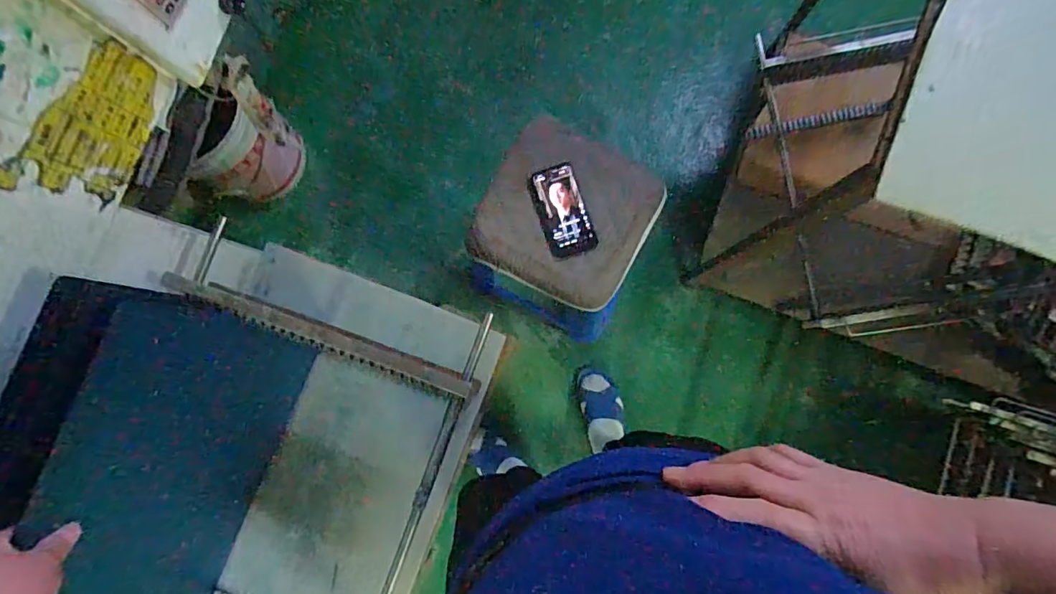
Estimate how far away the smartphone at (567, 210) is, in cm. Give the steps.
Edge pixels: (546, 168), (577, 255)
Actual span parallel to the image plane ≈ 16.6 cm
Span in the image = √((577 − 546)² + (255 − 168)²) = 92 px
Focal length ≈ 500 px
Distance = focal length × actual span ÷ span in the image = 500 × 16.6 ÷ 92 = 90.2 cm
